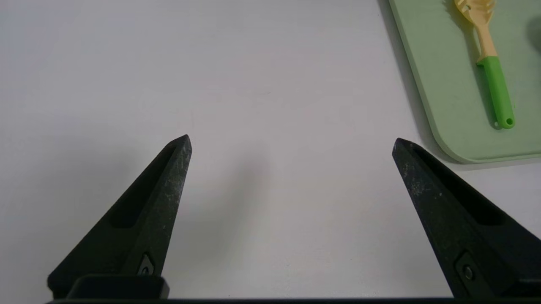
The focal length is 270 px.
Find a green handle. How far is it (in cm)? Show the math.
Location: (489, 61)
Endpoints: (486, 56), (511, 127)
Apparent span = √((511 − 486)² + (127 − 56)²) = 75 px
True span ≈ 7.5 cm
Depth = focal length × true span ÷ apparent span = 270 × 7.5 ÷ 75 = 27.0 cm
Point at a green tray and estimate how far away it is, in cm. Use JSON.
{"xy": [436, 31], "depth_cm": 29.2}
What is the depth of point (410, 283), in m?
0.213
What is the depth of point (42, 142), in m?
0.227
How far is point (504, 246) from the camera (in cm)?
7.0
